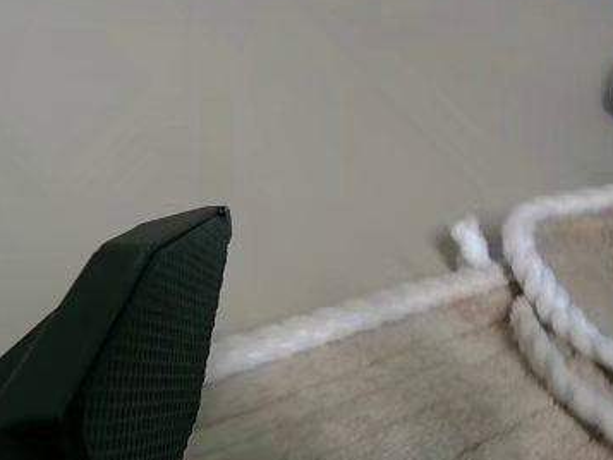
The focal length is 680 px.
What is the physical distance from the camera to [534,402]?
181mm

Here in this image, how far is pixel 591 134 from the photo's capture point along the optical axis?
0.355 meters

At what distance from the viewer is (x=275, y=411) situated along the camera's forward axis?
0.160 meters

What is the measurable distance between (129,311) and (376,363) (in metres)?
0.117

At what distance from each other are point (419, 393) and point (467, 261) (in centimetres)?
6.3

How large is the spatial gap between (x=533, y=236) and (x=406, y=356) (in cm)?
8.0

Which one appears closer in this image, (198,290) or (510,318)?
(198,290)

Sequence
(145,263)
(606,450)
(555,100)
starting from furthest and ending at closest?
(555,100) > (606,450) > (145,263)

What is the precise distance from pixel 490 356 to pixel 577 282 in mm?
57

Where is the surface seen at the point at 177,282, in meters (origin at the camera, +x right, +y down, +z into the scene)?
(-0.015, 0.006, 0.085)

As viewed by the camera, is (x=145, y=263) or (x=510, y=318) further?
(x=510, y=318)

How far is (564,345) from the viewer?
0.646 ft

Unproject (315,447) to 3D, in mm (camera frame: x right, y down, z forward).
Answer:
(2, 48, 156)

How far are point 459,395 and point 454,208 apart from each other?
9.4cm

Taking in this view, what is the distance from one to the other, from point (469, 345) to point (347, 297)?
38 mm

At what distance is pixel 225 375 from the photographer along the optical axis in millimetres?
163

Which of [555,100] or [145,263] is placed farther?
[555,100]

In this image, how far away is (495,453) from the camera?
165 millimetres

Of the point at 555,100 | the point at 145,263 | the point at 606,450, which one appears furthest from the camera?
the point at 555,100

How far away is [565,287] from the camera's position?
219mm

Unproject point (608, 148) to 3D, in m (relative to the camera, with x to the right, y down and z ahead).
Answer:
(0.163, -0.044, 0.347)

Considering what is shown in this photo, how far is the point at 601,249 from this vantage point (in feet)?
0.821

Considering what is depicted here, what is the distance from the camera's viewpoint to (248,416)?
0.157 meters
